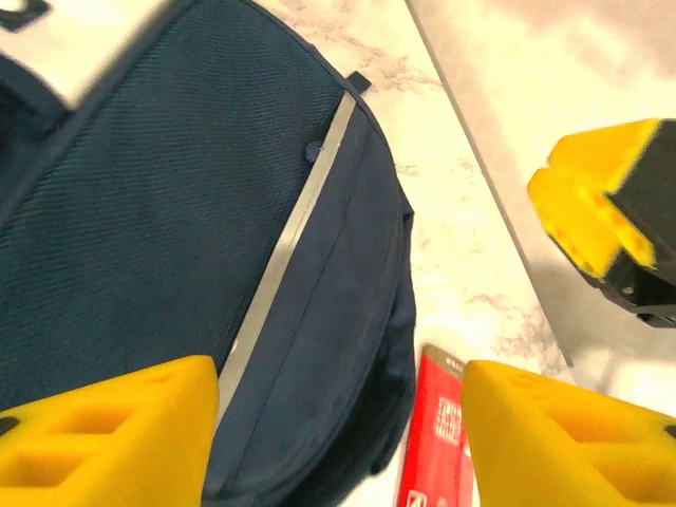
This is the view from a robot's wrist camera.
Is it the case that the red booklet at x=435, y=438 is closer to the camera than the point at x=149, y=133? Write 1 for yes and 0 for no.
0
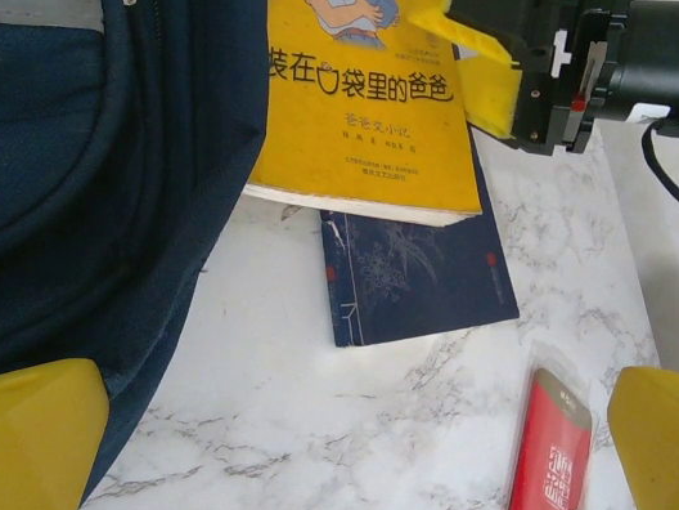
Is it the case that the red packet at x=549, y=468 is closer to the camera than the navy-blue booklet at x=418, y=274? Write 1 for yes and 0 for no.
0
